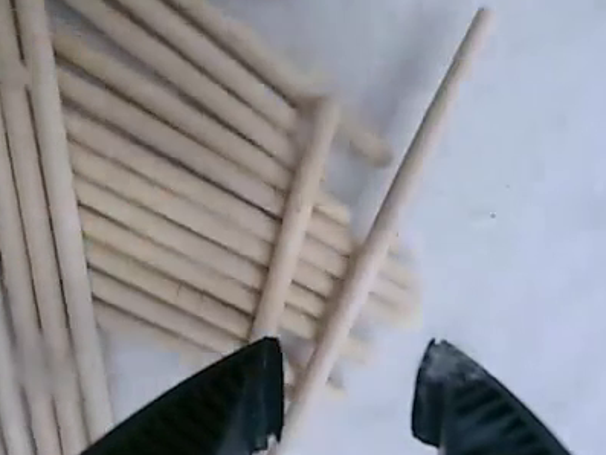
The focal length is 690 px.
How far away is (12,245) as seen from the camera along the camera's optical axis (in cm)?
14.6

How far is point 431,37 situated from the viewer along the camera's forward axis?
145 mm

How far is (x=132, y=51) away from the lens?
136 mm

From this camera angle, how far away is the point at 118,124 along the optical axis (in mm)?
140

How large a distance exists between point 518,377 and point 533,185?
50 millimetres

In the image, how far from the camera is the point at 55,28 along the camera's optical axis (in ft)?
0.441

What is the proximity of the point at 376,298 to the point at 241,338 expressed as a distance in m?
0.033

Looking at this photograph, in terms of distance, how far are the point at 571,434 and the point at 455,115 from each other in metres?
0.091

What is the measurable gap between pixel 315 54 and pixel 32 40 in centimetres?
5.5

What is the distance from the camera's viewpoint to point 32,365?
6.23 inches

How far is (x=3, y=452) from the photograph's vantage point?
0.168 m

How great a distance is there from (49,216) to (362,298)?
70 mm

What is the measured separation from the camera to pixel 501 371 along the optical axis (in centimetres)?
17.3

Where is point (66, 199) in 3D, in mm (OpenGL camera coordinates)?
(-48, 6, -141)

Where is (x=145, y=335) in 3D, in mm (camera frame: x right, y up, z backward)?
(-37, -25, -161)

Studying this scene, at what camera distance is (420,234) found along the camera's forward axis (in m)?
0.159

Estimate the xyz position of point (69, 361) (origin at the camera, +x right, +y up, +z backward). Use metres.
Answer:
(-0.053, -0.031, -0.159)

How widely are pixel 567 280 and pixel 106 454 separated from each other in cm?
11.7
